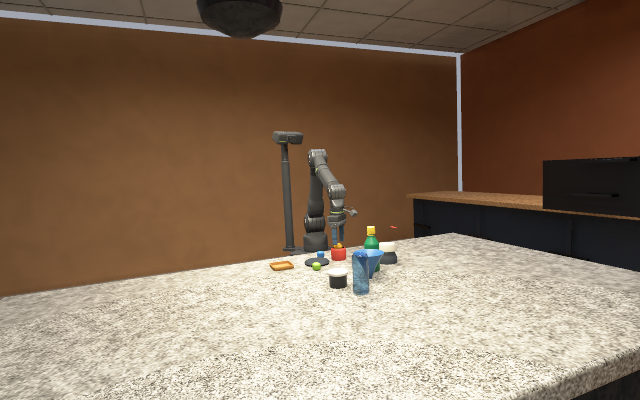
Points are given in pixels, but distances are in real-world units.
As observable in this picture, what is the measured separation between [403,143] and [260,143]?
256.8 centimetres

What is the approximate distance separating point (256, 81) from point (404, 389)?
200.31 inches

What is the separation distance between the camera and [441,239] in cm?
192.3

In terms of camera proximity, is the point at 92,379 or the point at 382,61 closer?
the point at 92,379

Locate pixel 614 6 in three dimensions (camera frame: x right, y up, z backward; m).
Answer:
(3.496, 2.297, -4.096)

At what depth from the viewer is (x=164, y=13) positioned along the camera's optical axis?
4147 mm

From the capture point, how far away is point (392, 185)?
20.098 ft

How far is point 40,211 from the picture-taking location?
14.056ft

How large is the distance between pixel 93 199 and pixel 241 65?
107.00 inches

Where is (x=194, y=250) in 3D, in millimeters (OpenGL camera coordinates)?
(-1810, -728, -4977)

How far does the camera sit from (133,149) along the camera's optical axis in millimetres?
4612

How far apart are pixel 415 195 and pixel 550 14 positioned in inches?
123.01

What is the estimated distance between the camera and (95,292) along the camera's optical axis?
1.32 m

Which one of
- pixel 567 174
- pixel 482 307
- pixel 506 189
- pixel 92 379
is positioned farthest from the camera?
pixel 506 189

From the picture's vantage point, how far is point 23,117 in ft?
13.66

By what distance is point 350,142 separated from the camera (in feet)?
18.93

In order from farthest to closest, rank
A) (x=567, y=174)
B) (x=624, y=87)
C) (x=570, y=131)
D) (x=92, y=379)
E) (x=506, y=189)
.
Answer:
(x=506, y=189) → (x=570, y=131) → (x=624, y=87) → (x=567, y=174) → (x=92, y=379)

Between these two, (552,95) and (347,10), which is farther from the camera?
(552,95)

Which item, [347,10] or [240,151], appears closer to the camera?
[347,10]

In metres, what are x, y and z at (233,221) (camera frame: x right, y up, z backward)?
(-1.292, -0.321, -5.153)

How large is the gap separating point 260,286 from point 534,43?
18.591ft

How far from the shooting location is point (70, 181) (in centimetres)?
437.8

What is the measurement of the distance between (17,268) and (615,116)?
7.52 metres
